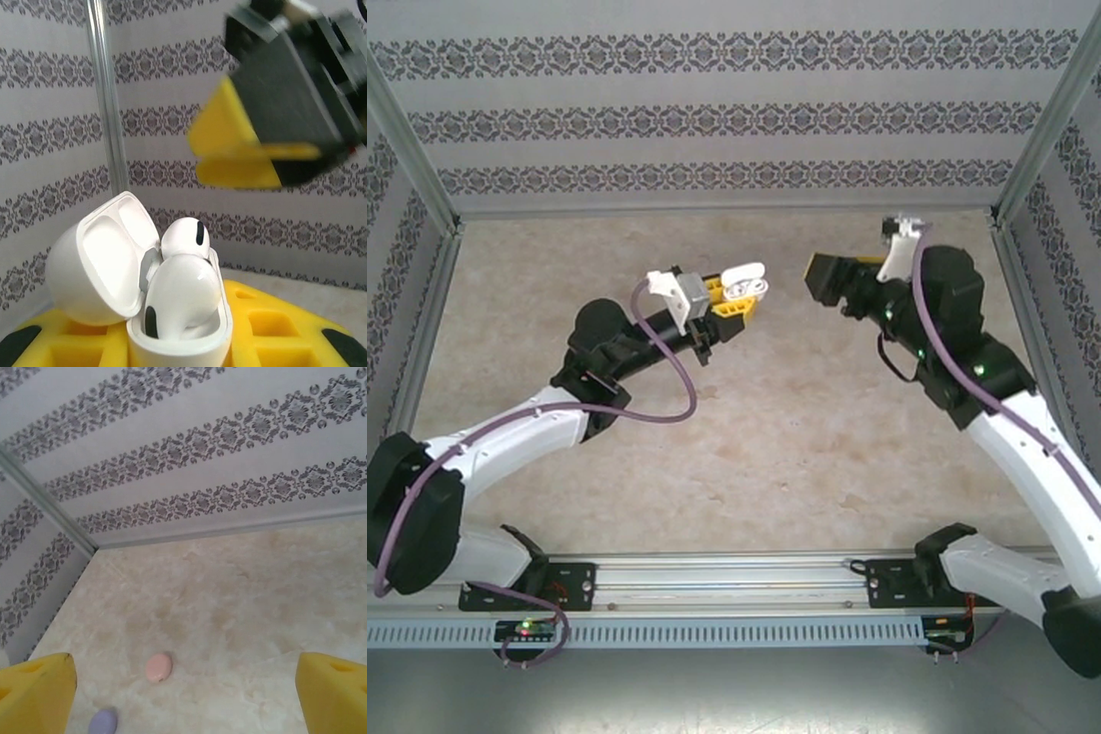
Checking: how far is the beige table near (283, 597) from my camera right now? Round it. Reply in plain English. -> Somewhere near 0.50 m.
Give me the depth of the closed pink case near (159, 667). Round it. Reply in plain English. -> 0.50 m.
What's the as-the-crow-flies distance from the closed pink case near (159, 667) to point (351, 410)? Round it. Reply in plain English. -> I'd say 0.50 m.
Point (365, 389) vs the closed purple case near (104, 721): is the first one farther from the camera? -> Nope.
